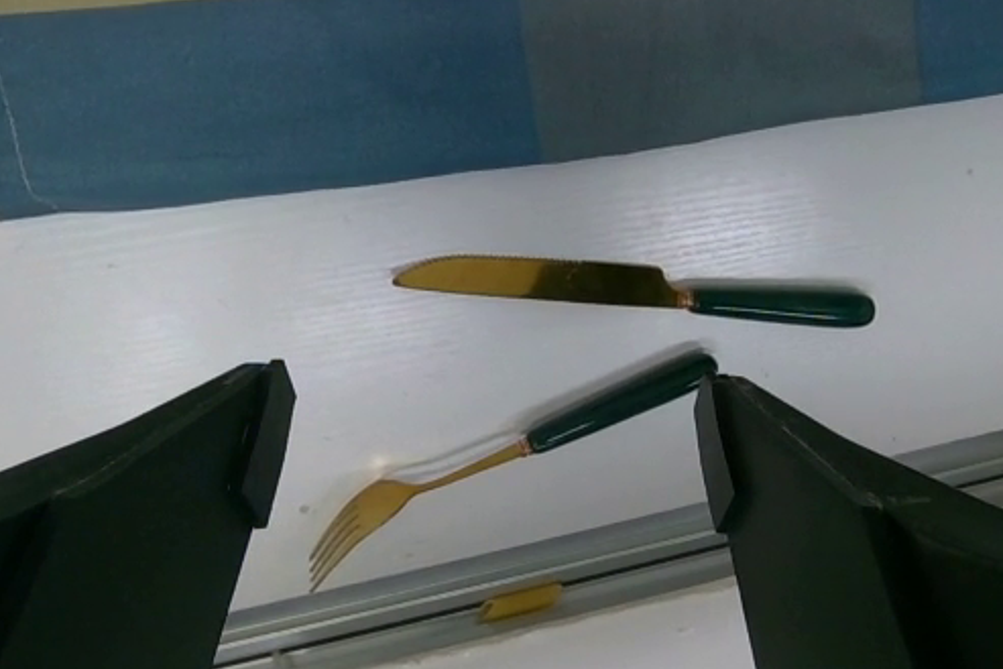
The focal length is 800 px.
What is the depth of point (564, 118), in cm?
27.6
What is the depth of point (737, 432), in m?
0.132
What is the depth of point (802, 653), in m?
0.102
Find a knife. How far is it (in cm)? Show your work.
Pixel: (582, 281)
Edge pixels: (408, 266), (872, 308)
Span in pixels = sqrt((872 - 408)^2 + (308 - 266)^2) = 466 px
Actual span ≈ 19.2 cm
Distance from the camera = focal length * actual span / span in pixels = 800 * 19.2 / 466 = 33.0 cm
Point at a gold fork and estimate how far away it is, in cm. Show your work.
Pixel: (676, 377)
Edge pixels: (312, 552), (692, 352)
Span in pixels = sqrt((692 - 312)^2 + (552 - 352)^2) = 429 px
Actual span ≈ 18.2 cm
Distance from the camera = focal length * actual span / span in pixels = 800 * 18.2 / 429 = 33.9 cm
